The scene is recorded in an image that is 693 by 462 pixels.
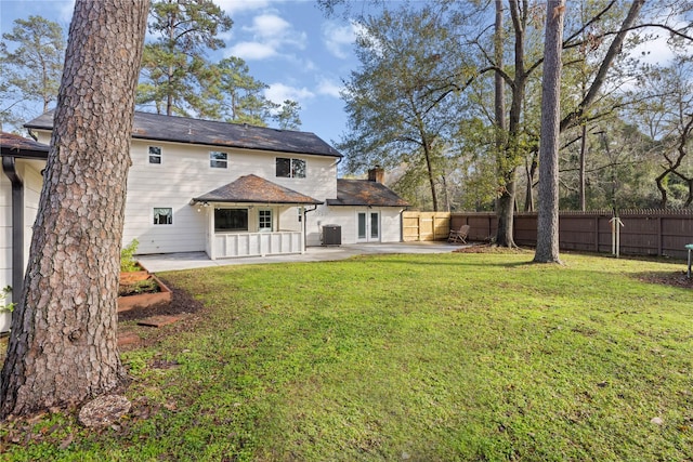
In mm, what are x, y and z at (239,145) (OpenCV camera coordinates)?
(-4568, -3664, 13820)

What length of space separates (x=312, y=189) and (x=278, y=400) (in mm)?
13914

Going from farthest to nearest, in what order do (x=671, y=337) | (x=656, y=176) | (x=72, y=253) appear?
(x=656, y=176) → (x=671, y=337) → (x=72, y=253)

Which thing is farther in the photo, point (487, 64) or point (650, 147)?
point (650, 147)

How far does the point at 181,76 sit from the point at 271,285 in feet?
58.5

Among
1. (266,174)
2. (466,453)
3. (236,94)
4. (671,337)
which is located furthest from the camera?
(236,94)

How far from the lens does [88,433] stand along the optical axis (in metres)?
2.10

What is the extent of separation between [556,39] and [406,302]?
876 cm

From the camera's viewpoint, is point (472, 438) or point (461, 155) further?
point (461, 155)

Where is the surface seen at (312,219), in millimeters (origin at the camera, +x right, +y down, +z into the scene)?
(-1703, -595, 16109)

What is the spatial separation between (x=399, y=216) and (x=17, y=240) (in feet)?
54.5

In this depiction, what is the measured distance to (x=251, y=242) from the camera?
11914mm

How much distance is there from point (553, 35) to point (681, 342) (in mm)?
8753

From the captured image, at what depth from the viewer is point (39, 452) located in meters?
1.93

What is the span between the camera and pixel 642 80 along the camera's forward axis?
13570 millimetres

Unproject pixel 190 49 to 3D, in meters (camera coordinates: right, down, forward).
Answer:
(-4.60, -5.35, 9.49)

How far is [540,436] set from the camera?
6.88ft

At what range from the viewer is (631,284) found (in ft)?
21.1

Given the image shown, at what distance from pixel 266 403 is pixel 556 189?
958 cm

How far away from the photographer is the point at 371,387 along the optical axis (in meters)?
2.67

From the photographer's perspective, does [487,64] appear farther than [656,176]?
No

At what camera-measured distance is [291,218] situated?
15352 millimetres

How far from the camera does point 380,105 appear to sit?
19.2 meters
